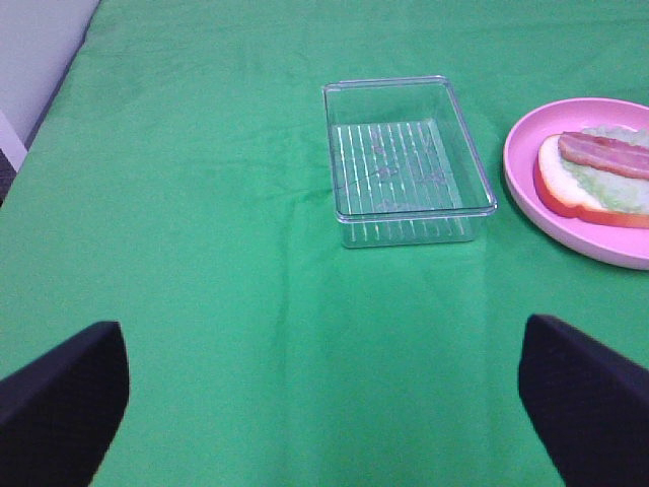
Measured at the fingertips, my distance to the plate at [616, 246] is 0.41 meters.
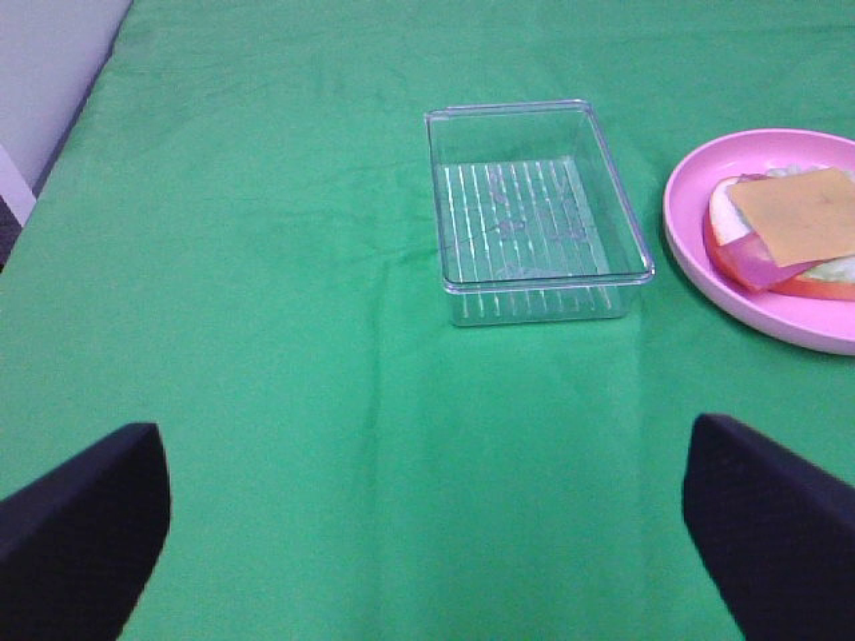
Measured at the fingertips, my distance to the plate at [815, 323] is 0.41 meters.
